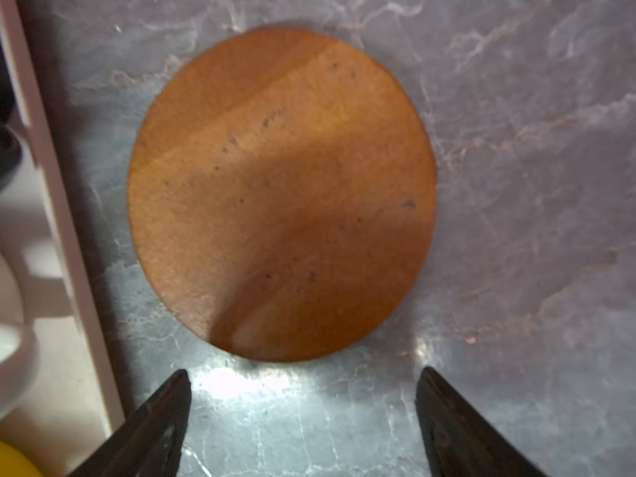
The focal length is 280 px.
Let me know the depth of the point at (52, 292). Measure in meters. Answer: 0.111 m.
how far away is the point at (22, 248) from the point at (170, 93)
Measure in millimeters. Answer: 89 mm.
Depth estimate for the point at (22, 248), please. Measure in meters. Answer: 0.109 m.
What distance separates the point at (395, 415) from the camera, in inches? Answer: 4.6 in.
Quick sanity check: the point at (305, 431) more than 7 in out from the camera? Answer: Nope.
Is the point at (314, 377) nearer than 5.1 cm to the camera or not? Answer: Nope.
